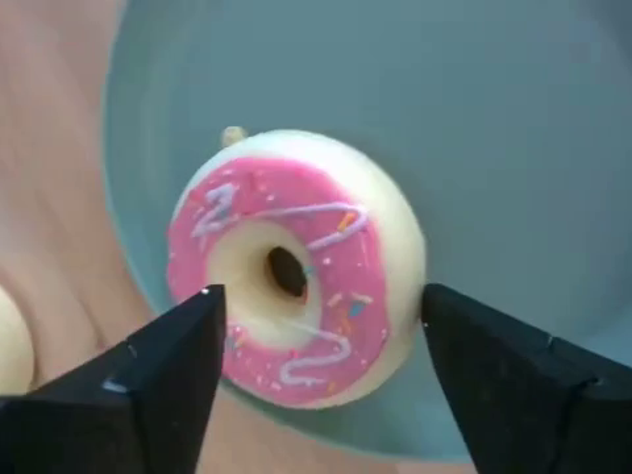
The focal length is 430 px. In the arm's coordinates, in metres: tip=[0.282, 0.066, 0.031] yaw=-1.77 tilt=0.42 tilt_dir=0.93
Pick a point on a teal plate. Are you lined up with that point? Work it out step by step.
Teal plate: pixel (527, 105)
Spot straight below the gripper: (334, 310)
Offset right in the image ~ 0.042 m
Offset up in the image ~ 0.052 m
Image right, in the arm's axes = (cos(yaw), sin(yaw)) = (cos(-1.77), sin(-1.77)) = (-0.198, -0.980)
Image up, in the arm's axes = (-sin(yaw), cos(yaw)) = (0.980, -0.198)
Move = offset right * image right + offset up * image up = 0.042 * (-0.198, -0.980) + 0.052 * (0.980, -0.198) = (0.043, -0.051) m
Goal = tip + move = (0.282, 0.066) + (0.043, -0.051) = (0.325, 0.015) m
Length of the move = sqrt(0.043**2 + (-0.051)**2) = 0.067 m
Lined up (within 0.02 m)? 0.067 >= 0.02, so no
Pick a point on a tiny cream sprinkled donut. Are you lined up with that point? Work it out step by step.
Tiny cream sprinkled donut: pixel (290, 204)
Spot straight below the gripper: (334, 310)
Offset right in the image ~ -0.010 m
Offset up in the image ~ 0.028 m
Image right, in the arm's axes = (cos(yaw), sin(yaw)) = (cos(-1.77), sin(-1.77)) = (-0.198, -0.980)
Image up, in the arm's axes = (-sin(yaw), cos(yaw)) = (0.980, -0.198)
Move = offset right * image right + offset up * image up = -0.010 * (-0.198, -0.980) + 0.028 * (0.980, -0.198) = (0.029, 0.004) m
Goal = tip + move = (0.282, 0.066) + (0.029, 0.004) = (0.311, 0.070) m
Length of the move = sqrt(0.029**2 + 0.004**2) = 0.029 m
Lined up (within 0.02 m)? 0.029 >= 0.02, so no
